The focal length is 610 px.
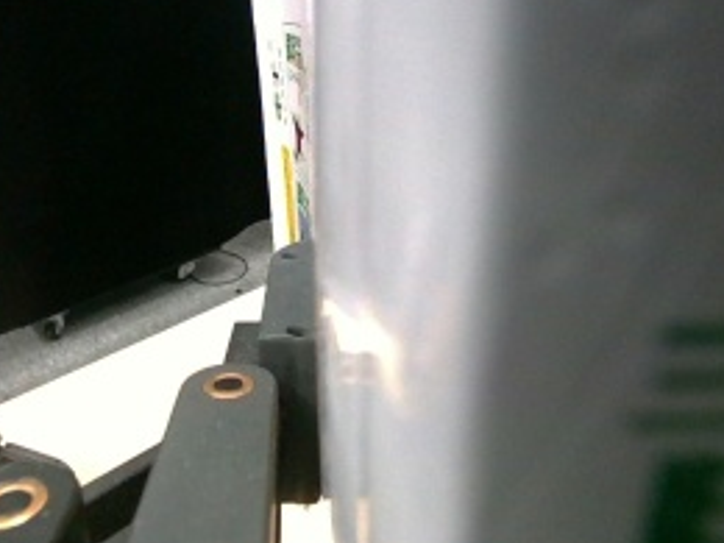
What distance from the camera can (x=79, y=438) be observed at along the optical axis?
40.0cm

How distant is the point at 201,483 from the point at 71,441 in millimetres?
388

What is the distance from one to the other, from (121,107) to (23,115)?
0.204 meters

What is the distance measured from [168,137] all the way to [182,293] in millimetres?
500

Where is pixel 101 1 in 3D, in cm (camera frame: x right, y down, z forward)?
(-52.9, -55.0, 117.7)

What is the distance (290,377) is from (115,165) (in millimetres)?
1400

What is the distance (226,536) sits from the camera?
0.060 metres

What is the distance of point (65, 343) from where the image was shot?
152.7 cm

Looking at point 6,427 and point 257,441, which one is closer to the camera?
point 257,441

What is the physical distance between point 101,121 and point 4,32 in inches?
10.12

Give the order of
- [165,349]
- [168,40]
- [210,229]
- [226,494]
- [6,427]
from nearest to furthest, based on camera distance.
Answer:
[226,494], [6,427], [165,349], [168,40], [210,229]

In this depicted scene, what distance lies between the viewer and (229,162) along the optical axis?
5.103 ft

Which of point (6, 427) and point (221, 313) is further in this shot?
point (221, 313)

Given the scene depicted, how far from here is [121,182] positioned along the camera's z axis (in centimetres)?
137.7

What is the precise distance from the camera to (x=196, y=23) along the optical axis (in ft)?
4.367

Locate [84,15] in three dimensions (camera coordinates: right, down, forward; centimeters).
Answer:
(-55.9, -51.7, 116.6)

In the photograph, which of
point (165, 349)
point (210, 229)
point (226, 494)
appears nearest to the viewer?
point (226, 494)

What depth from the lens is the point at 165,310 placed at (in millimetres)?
1649

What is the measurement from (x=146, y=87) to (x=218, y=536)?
55.62 inches

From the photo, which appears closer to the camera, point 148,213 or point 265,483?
point 265,483

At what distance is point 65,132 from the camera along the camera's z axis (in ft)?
4.062

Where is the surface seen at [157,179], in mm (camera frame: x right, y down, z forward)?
(-499, -224, 1439)

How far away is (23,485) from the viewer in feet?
0.215
